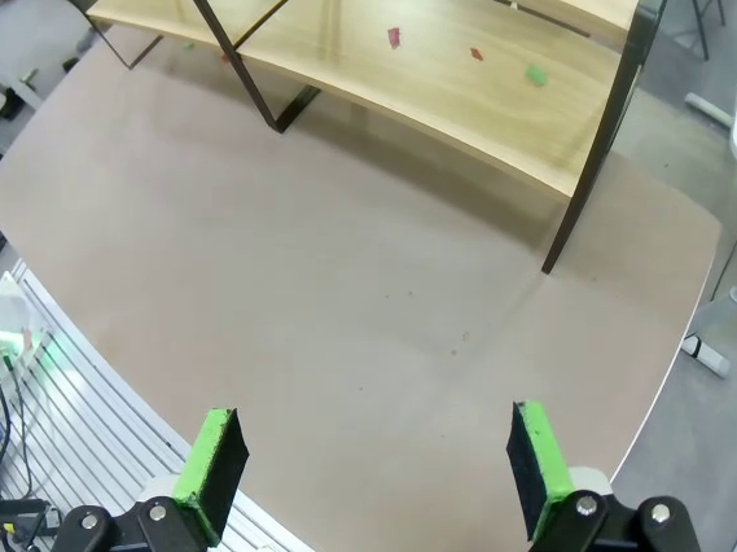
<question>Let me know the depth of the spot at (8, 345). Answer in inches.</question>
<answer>28.1 in</answer>
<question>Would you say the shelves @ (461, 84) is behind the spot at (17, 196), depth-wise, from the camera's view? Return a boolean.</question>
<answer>false</answer>
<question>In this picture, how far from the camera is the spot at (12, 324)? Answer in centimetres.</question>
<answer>72.8 cm</answer>
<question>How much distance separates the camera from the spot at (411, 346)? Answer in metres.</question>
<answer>0.497 m</answer>
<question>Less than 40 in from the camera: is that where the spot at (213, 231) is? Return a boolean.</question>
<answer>true</answer>
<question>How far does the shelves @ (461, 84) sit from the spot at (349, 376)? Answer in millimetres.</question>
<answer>321 mm</answer>
